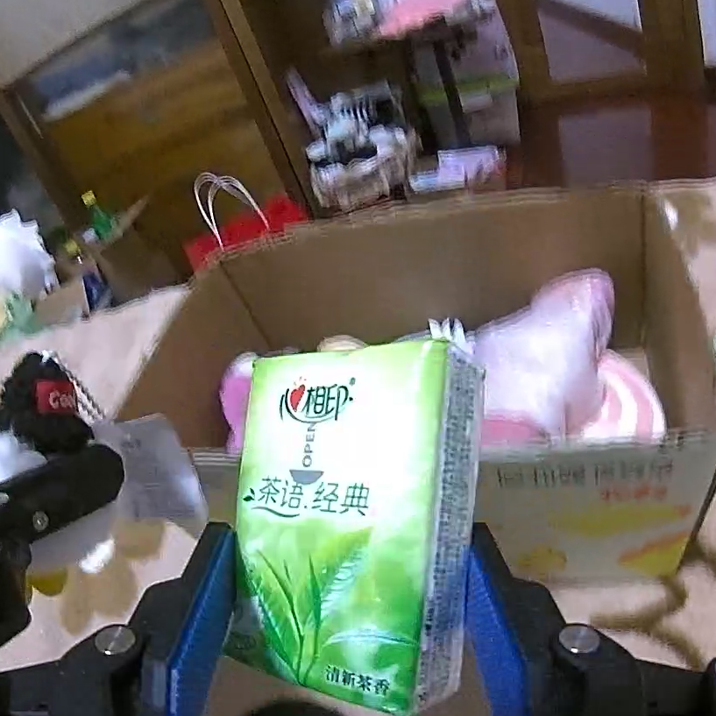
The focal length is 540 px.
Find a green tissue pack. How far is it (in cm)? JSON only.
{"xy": [350, 518], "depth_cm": 10.0}
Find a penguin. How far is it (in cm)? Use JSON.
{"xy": [25, 439], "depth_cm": 14.2}
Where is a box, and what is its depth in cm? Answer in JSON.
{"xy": [437, 255], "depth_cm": 27.2}
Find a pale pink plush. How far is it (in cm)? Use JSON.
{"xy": [551, 369], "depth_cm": 19.8}
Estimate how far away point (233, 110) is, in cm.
126.5
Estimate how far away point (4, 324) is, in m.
0.816
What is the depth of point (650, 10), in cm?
132.3
